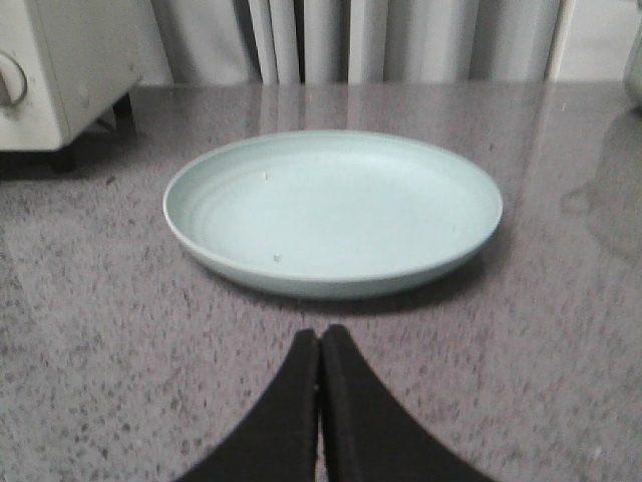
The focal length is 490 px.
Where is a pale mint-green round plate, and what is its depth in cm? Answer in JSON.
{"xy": [335, 215], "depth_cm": 31.7}
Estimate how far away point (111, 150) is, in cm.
42.9
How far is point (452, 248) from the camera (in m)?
0.281
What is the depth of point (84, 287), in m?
0.258
